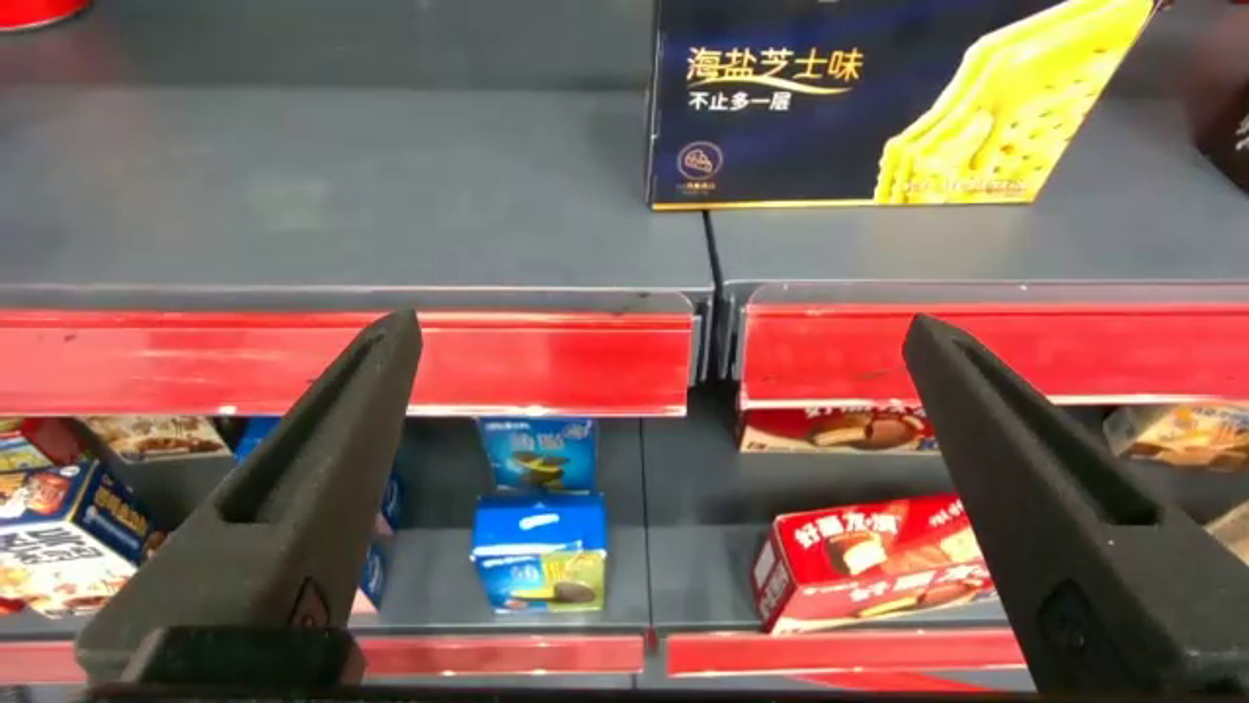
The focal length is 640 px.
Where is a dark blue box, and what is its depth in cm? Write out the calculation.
Pixel: (881, 98)
Endpoints: (650, 105), (1093, 105)
Size in pixels = 1093 - 650 = 443 px
Real size: about 16.0 cm
Depth = focal length * real size / size in pixels = 640 * 16.0 / 443 = 23.1 cm
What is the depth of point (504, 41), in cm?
34.6
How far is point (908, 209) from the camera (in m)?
0.256
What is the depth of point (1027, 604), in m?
0.088
